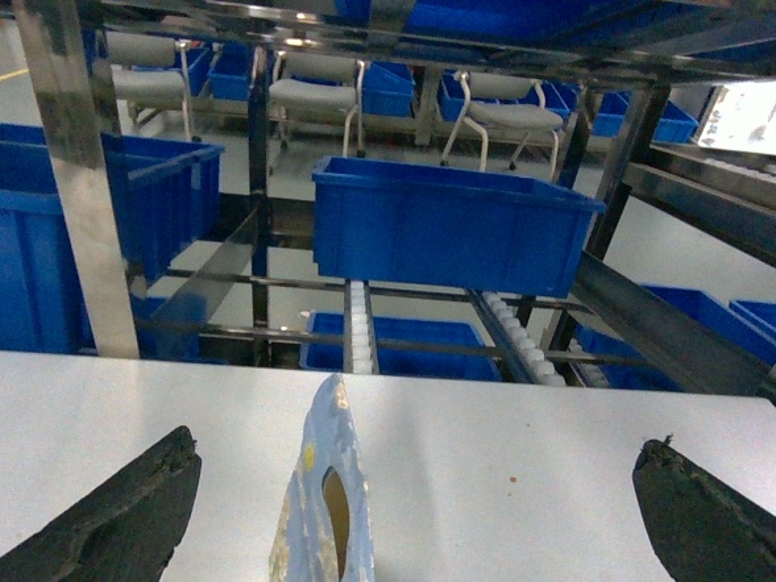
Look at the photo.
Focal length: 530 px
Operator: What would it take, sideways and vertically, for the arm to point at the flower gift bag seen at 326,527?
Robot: 0.028 m to the left and 0.104 m down
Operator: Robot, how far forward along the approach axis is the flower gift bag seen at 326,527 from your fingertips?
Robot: Roughly 0.066 m
